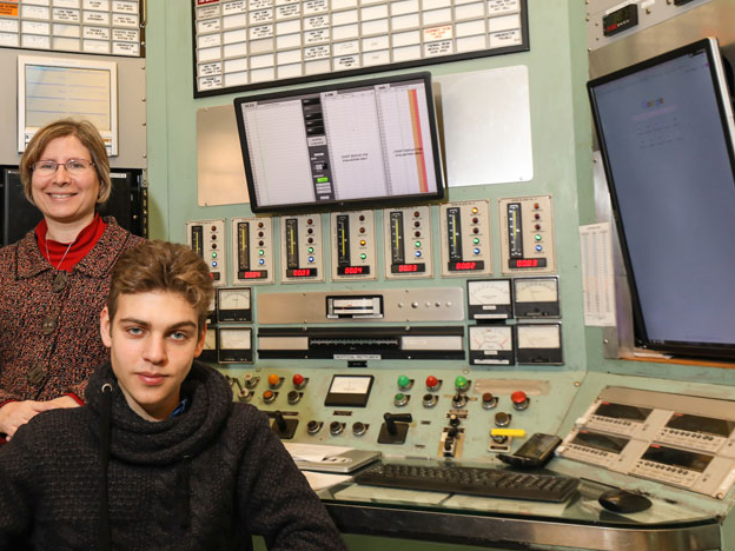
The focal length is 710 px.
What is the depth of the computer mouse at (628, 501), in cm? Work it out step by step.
Edges: (598, 498), (651, 506)
Physical span ~ 11.9 cm
Span in pixels = sqrt((651 - 598)**2 + (506 - 498)**2) = 54 px
Depth = focal length * physical span / span in pixels = 710 * 11.9 / 54 = 156.5 cm
